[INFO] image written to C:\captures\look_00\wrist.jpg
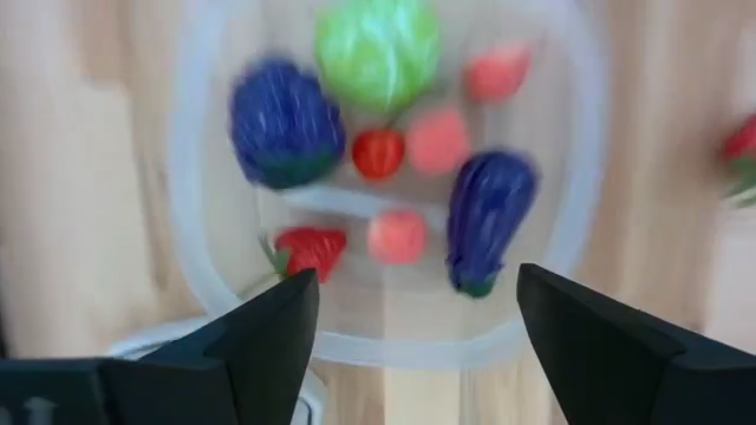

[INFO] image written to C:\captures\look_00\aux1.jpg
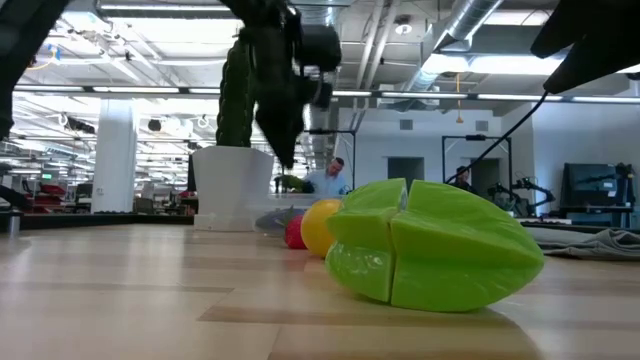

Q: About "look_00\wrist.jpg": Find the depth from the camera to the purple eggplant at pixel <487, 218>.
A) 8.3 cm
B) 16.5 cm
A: B
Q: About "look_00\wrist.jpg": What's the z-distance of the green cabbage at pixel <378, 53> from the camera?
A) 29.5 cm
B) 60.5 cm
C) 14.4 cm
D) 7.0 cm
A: C
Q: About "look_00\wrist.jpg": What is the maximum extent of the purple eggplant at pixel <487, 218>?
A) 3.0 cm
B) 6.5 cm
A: B
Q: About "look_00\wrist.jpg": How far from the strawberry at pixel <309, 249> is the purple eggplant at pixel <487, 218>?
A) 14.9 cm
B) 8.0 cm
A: B
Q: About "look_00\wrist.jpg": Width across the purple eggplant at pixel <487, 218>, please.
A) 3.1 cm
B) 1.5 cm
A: A
